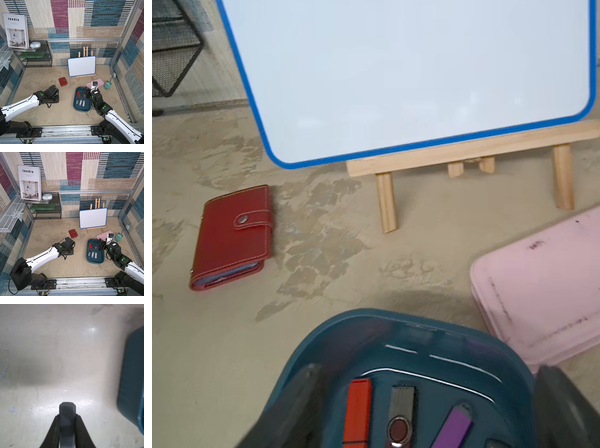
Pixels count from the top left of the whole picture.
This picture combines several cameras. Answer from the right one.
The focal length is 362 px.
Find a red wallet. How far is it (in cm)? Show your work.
Position in the image: (233, 235)
Edges: (228, 282), (242, 190)
Apparent size = sqrt((242 - 228)**2 + (282 - 190)**2) = 93 px
Physical size ~ 10.6 cm
Distance = focal length * physical size / apparent size = 362 * 10.6 / 93 = 41.3 cm
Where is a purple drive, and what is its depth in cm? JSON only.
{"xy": [448, 443], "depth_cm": 24.3}
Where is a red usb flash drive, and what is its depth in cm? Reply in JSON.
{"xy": [355, 426], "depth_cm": 25.7}
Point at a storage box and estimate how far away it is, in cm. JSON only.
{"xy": [399, 325], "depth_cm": 24.9}
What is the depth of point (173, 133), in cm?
59.0
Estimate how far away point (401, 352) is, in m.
0.280
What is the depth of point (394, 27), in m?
0.297
